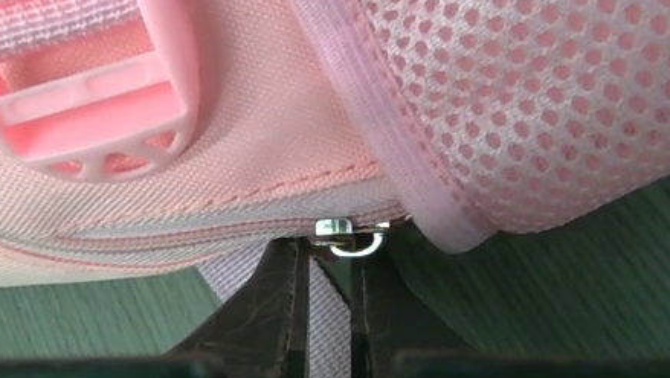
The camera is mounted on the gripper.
<question>Depth ordering question: pixel 489,156 in front of pixel 52,334 relative to the camera? Reply YES or NO.</question>
<answer>YES</answer>
<question>In this image, is pixel 188,363 over 0.08m away from the camera? Reply YES or NO.</question>
<answer>NO</answer>
<question>Depth to pixel 8,46, please. (in m)</question>
<answer>0.092</answer>
<question>From where the camera stands, is pixel 199,194 or pixel 602,32 closer?</question>
<answer>pixel 602,32</answer>
<question>How far off is pixel 489,156 from pixel 52,334 in m?</question>
<answer>0.154</answer>
<question>How far from the camera would you say pixel 669,249 is in m?</question>
<answer>0.134</answer>
